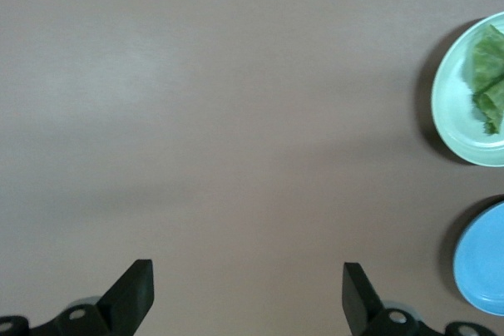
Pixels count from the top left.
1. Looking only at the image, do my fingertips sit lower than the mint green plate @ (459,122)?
Yes
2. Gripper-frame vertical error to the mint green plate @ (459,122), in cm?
8.3 centimetres up
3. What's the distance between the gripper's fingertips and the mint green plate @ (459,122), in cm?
About 40.1 centimetres
